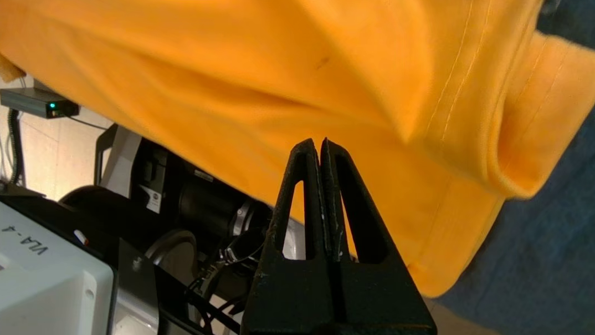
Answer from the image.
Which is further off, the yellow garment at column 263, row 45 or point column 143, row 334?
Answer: point column 143, row 334
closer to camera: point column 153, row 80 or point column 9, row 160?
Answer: point column 153, row 80
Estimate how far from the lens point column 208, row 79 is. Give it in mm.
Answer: 195
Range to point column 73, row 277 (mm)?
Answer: 342
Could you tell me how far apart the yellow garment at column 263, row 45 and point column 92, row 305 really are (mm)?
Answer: 330
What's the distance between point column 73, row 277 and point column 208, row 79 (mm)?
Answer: 272
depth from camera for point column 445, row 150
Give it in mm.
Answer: 126
